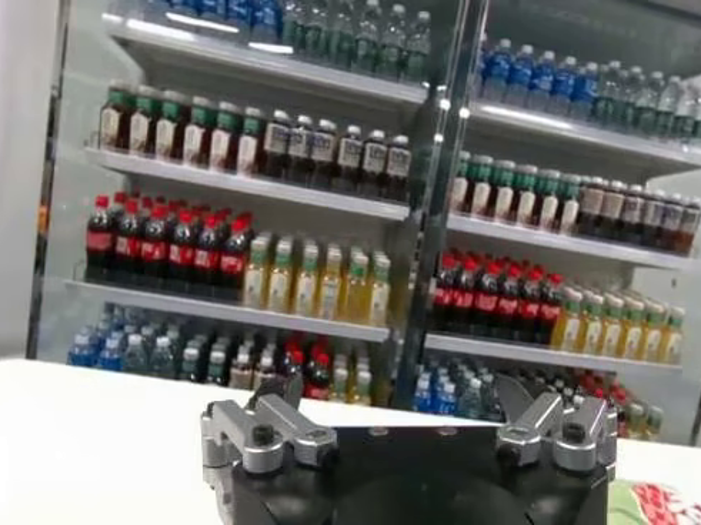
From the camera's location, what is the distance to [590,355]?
4.661 feet

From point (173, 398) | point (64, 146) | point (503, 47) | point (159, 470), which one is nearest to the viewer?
point (159, 470)

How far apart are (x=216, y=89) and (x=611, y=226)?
4.463 feet

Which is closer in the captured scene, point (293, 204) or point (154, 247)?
point (154, 247)

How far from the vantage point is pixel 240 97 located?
1596 mm

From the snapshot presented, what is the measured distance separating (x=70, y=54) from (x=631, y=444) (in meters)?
1.472

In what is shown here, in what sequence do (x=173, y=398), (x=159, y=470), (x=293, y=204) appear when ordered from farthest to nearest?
(x=293, y=204)
(x=173, y=398)
(x=159, y=470)

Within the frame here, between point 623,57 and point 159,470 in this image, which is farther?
point 623,57

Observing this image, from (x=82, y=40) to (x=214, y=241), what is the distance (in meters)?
0.604

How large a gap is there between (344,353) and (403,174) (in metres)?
0.602

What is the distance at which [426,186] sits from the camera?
1244 millimetres

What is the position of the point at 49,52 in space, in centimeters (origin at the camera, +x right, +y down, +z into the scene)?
(-115.1, -80.5, 186.1)

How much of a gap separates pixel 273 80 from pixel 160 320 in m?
0.821

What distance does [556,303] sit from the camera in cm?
142.0

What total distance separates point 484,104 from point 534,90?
16.7cm

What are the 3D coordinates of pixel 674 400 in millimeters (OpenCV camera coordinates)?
(1085, 460, 1504)

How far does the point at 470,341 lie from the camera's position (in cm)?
136.9

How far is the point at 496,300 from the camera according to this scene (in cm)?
140.7

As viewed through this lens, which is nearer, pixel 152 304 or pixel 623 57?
pixel 152 304

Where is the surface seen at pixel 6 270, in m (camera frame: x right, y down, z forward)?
(-1.341, 0.031, 1.893)

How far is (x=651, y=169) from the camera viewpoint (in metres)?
1.619

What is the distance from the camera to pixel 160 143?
51.82 inches

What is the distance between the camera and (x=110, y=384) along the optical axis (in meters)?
0.591
